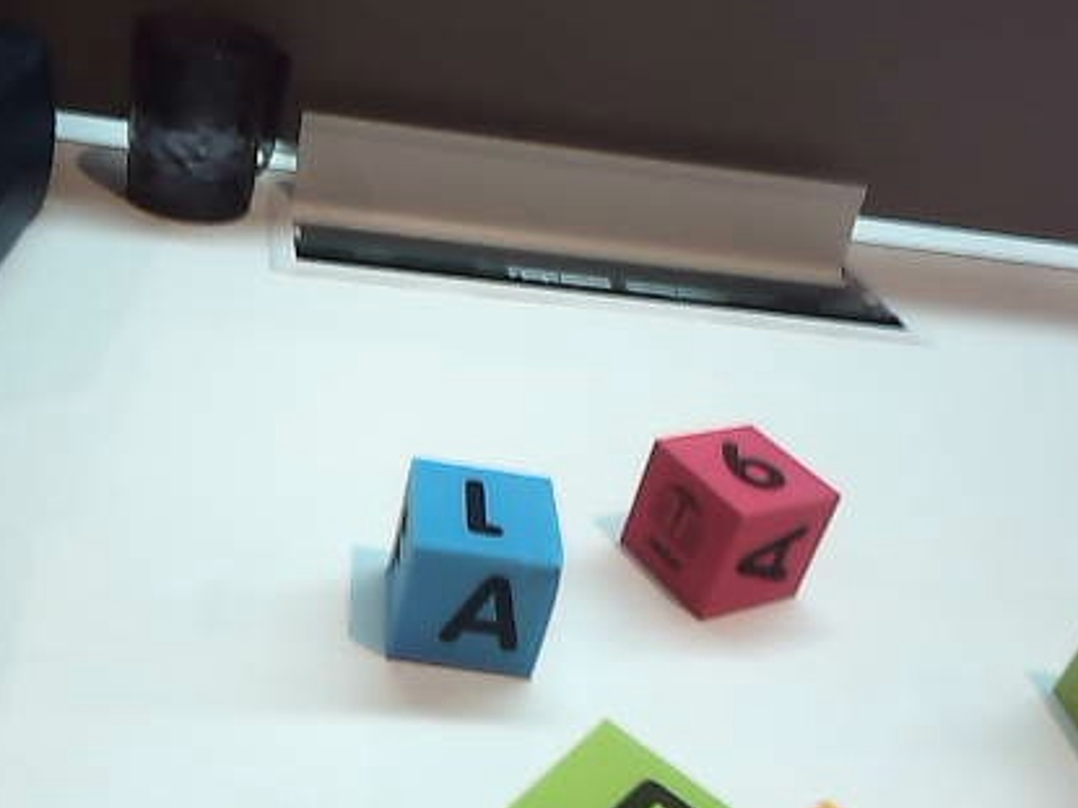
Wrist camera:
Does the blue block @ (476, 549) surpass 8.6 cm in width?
Nope.

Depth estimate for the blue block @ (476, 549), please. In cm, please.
Around 37.4 cm.

